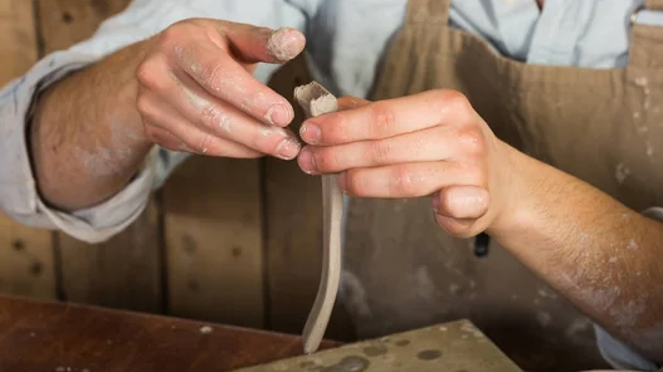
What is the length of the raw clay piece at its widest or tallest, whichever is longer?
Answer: Around 19.5 cm long.
